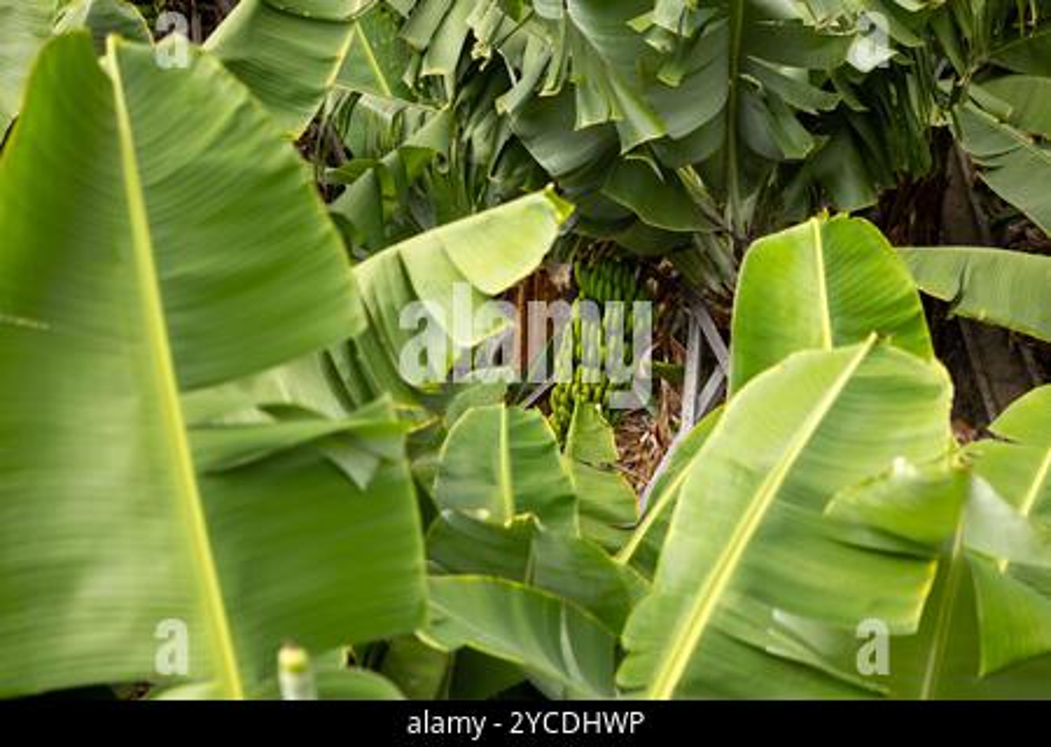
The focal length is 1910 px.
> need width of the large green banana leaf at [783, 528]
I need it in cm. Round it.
roughly 59 cm
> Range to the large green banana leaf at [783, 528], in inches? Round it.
roughly 164 in
